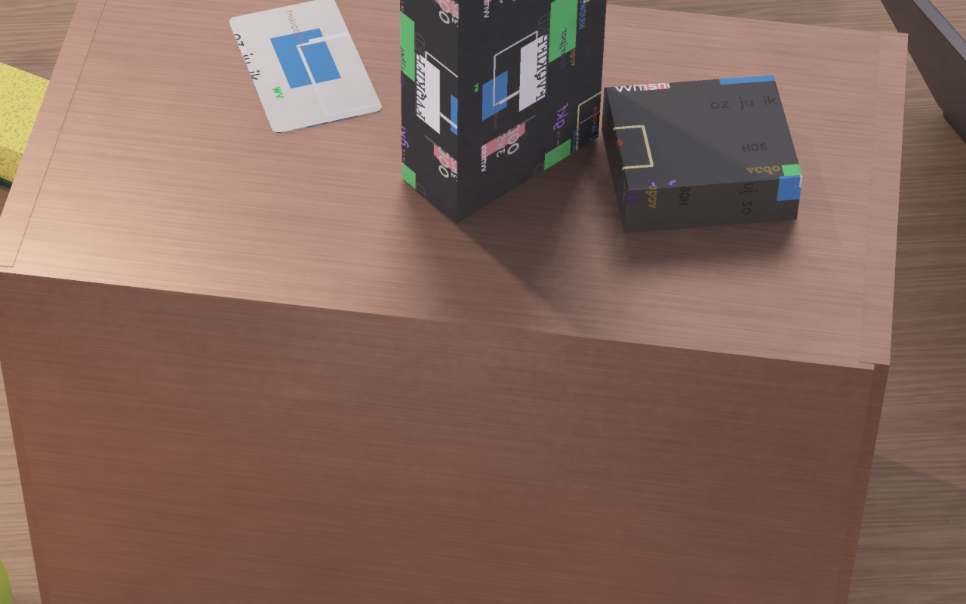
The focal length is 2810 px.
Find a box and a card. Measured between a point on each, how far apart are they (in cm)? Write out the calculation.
Box: pixel (700, 154), depth ≈ 128.4 cm
Card: pixel (304, 66), depth ≈ 136.3 cm
Offset in the image plane ≈ 19.2 cm
Depth offset = 136.3 - 128.4 = 7.9 cm
Total distance = sqrt(offset in the image plane^2 + depth offset^2) = sqrt(19.2^2 + 7.9^2) = 20.8 cm
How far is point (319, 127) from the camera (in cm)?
133.5
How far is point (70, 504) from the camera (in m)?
1.388
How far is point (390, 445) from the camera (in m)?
1.320
